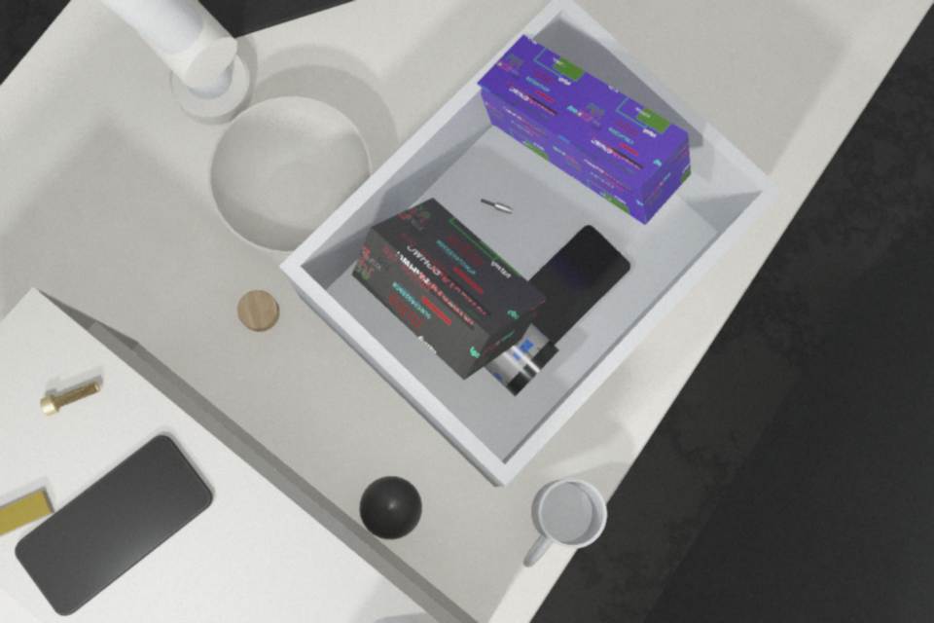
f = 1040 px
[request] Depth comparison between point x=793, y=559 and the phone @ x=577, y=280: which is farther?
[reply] point x=793, y=559
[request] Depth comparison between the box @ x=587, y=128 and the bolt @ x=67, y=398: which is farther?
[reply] the box
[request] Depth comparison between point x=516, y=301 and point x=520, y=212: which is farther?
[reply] point x=520, y=212
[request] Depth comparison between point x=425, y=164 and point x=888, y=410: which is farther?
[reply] point x=888, y=410
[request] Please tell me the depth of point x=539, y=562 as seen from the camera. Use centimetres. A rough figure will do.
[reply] about 112 centimeters
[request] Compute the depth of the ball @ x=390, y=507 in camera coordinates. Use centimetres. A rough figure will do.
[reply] about 106 centimeters
